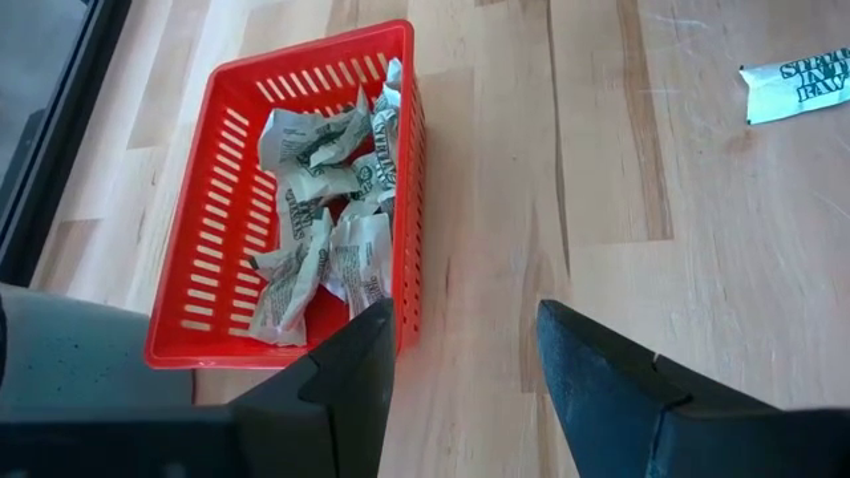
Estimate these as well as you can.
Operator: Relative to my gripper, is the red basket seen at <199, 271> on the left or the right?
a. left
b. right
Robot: a
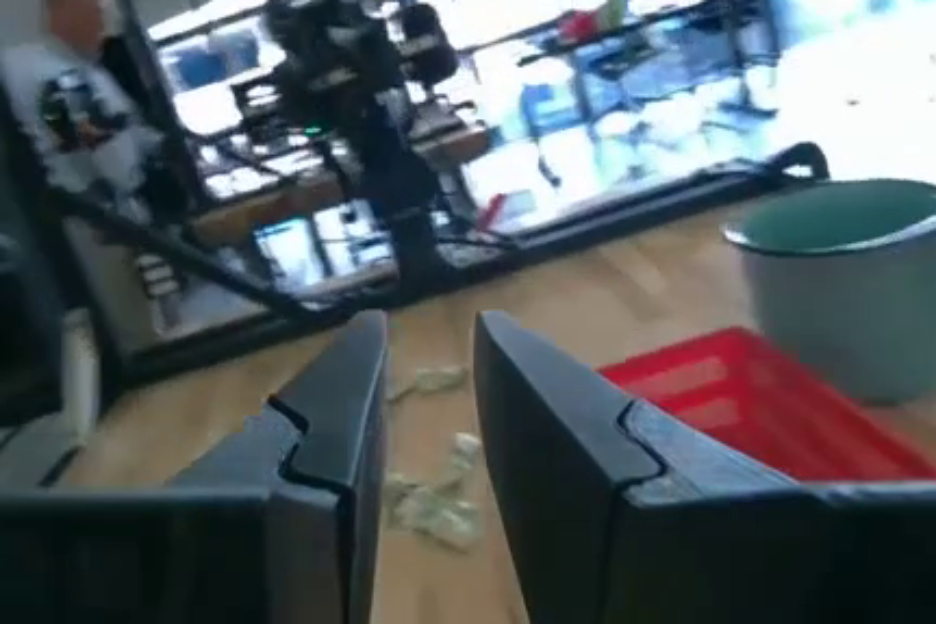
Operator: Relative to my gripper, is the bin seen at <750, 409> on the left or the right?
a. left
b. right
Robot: b
